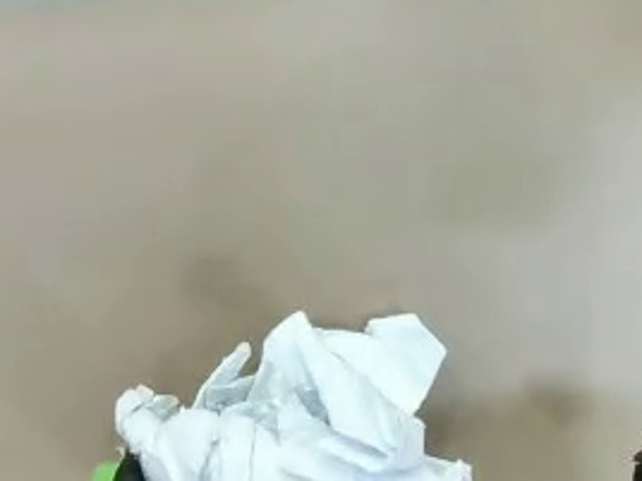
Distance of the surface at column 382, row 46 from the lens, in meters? around 0.147 meters
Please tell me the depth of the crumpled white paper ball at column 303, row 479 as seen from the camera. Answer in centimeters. around 13.4 centimeters
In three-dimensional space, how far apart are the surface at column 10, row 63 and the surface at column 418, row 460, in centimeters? around 9.9 centimeters
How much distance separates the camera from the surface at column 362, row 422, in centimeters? around 13.8 centimeters
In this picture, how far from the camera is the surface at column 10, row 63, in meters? around 0.146 meters
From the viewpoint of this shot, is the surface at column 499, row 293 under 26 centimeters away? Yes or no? yes
